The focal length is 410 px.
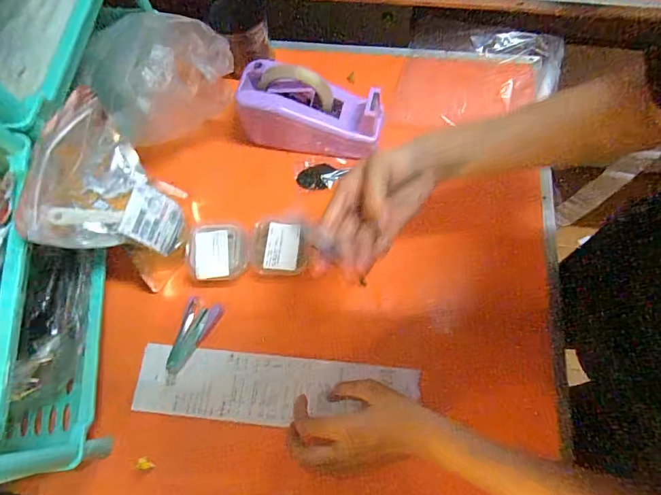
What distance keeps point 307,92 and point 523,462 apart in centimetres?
46.1

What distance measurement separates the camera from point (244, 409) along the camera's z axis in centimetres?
48.2

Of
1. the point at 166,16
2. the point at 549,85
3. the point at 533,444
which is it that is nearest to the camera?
the point at 533,444

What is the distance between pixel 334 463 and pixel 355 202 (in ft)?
0.84

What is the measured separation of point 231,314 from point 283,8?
17.20 inches

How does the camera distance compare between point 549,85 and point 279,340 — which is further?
point 549,85

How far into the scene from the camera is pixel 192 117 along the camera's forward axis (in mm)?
526

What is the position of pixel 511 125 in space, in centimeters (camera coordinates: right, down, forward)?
(17.3, -11.7, 39.6)

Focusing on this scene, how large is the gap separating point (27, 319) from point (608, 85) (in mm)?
597

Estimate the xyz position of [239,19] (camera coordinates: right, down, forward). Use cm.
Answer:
(-13.4, -33.5, 60.6)

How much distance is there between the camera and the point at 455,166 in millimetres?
389

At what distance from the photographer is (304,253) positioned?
518 millimetres

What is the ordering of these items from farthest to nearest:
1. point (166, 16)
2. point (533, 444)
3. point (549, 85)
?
point (549, 85) > point (166, 16) > point (533, 444)

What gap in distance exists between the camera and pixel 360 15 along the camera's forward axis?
602mm

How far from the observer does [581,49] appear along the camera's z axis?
55.7 centimetres

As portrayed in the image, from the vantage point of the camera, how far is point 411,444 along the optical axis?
1.309 feet

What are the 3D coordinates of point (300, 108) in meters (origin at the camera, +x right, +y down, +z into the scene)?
(-0.039, -0.180, 0.534)

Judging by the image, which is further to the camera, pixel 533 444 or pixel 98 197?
pixel 98 197

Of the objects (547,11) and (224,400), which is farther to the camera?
(547,11)

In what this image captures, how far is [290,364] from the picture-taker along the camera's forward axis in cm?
50.0

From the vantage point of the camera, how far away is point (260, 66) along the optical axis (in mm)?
528

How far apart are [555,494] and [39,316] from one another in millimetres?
506

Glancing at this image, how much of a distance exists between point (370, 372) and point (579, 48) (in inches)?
20.14
